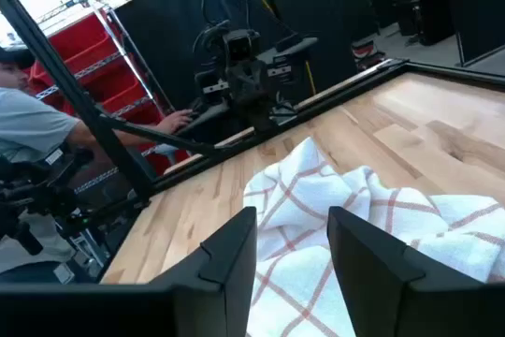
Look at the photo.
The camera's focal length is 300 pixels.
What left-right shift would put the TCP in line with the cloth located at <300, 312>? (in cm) right by 2.2cm
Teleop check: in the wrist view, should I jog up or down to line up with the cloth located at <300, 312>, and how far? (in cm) down by 17.6cm
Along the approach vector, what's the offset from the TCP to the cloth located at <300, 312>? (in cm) 12.9cm
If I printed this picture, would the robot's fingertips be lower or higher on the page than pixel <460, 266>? higher
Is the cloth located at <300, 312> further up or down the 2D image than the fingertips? down
